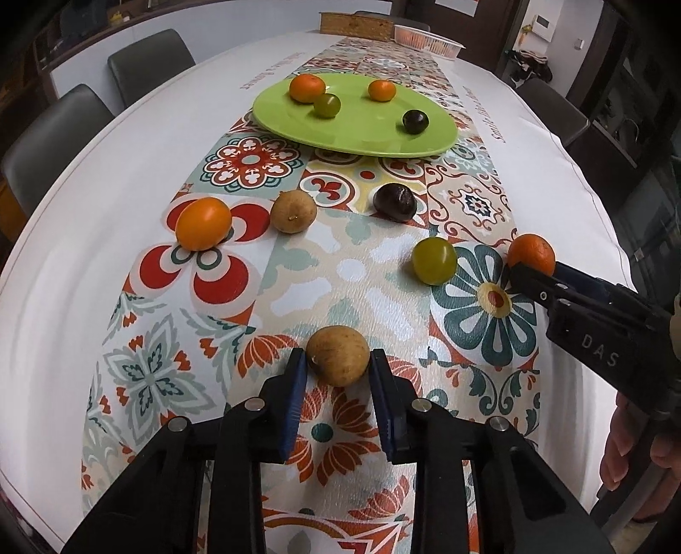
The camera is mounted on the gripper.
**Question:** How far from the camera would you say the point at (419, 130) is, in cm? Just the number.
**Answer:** 22.0

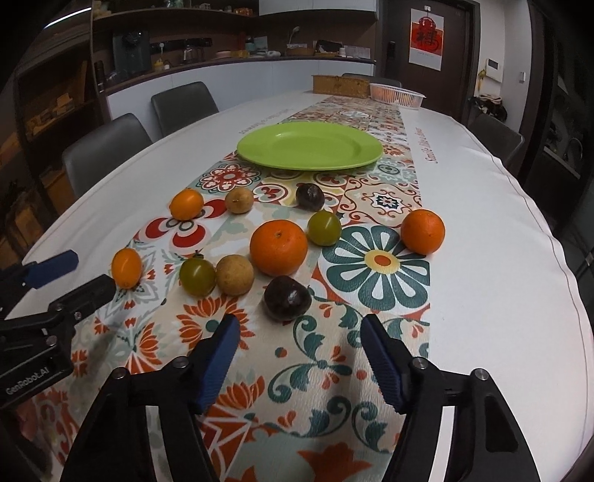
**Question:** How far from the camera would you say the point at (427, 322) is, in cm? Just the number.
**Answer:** 13.9

